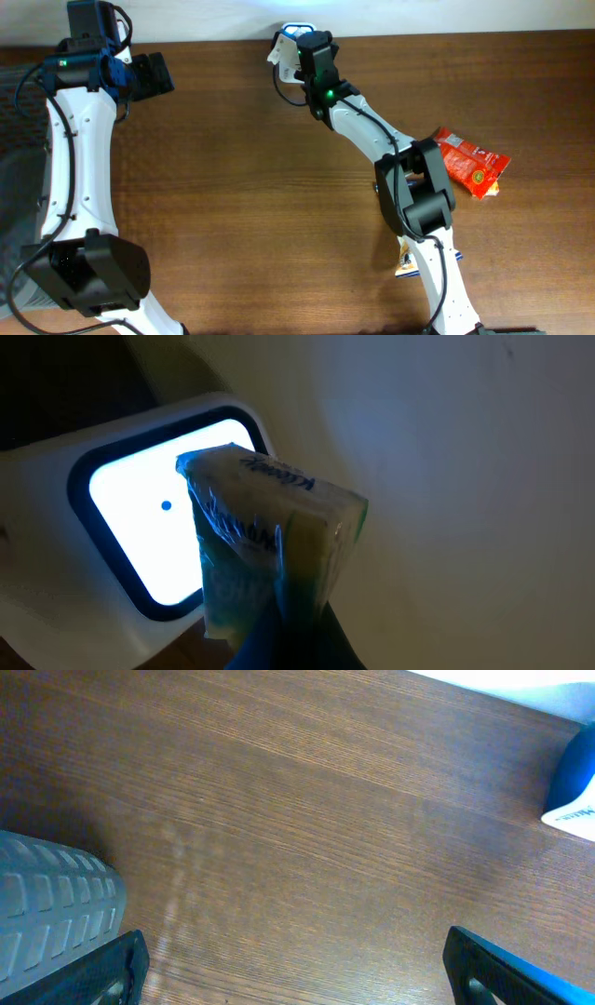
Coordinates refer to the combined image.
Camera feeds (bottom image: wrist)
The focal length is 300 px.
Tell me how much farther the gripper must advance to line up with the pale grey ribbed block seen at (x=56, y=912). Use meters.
0.085 meters.
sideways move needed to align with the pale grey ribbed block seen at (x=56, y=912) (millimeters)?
Probably 159 millimeters left.
